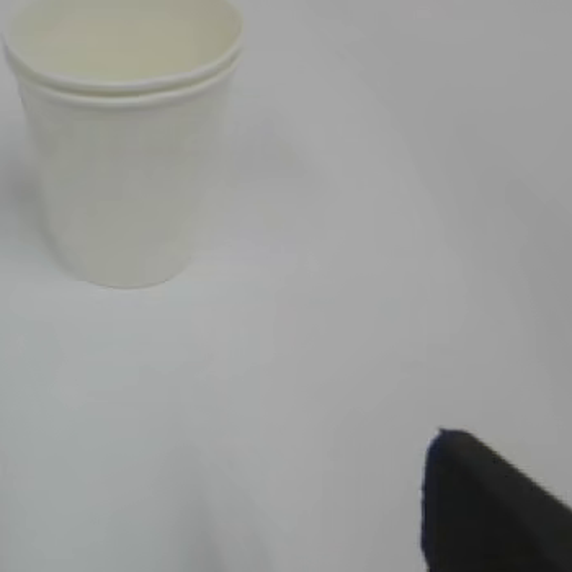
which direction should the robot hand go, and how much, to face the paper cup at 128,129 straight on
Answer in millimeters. left by 21 mm, up by 31 mm
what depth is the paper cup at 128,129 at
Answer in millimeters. 227 mm
